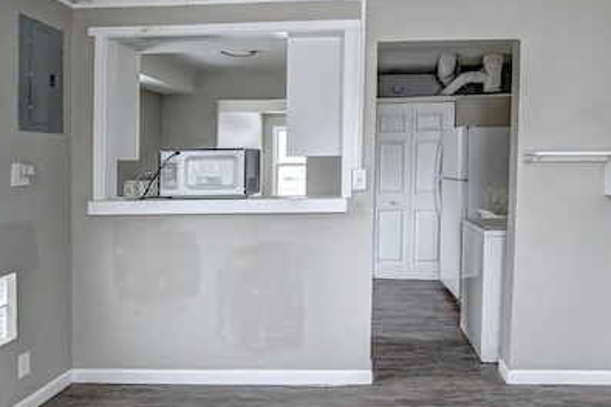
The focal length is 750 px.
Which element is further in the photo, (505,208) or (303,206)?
(505,208)

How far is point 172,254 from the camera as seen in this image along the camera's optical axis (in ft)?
14.5

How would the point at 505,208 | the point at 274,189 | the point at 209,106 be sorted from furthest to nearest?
1. the point at 274,189
2. the point at 209,106
3. the point at 505,208

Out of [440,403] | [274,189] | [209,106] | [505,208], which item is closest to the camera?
[440,403]

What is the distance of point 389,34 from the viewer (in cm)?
425

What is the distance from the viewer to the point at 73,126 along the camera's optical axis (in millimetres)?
4369

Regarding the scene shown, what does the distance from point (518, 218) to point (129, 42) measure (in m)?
2.49

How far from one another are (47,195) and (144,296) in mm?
808

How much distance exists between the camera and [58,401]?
4060mm

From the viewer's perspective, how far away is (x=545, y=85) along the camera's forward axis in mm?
4189

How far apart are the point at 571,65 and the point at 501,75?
3109 millimetres

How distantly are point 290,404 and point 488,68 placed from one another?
14.1ft

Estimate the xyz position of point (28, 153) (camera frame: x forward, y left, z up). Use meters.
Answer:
(3.86, 1.39, 0.24)

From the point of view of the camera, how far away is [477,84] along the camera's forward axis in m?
7.44

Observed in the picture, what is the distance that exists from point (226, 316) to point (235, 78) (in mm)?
4245

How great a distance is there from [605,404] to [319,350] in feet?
5.23

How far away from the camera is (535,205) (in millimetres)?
4230

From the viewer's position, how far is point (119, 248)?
14.5ft

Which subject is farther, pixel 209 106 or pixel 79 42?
pixel 209 106

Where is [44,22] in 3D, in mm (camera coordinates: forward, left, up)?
(4065, 1365, 941)

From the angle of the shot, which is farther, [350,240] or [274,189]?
[274,189]

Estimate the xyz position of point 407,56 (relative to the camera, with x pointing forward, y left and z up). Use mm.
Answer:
(7145, -960, 1373)

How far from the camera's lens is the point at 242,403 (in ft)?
13.2
